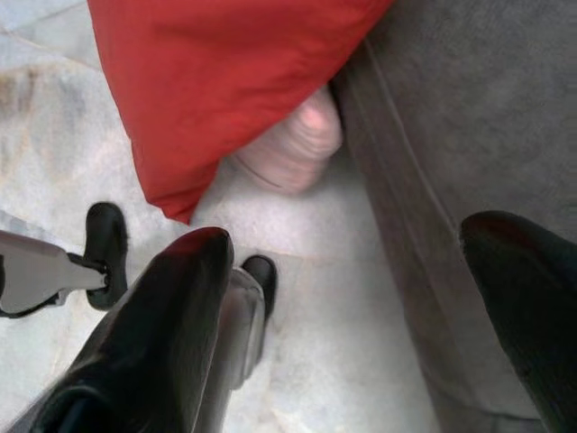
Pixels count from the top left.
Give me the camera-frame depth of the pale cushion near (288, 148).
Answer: 16.7in.
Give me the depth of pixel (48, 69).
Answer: 27.3in.
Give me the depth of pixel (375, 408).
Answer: 24.9in.
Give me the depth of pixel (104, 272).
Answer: 23.4in.
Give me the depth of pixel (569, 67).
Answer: 8.1in.
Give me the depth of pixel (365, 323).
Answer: 24.9in.
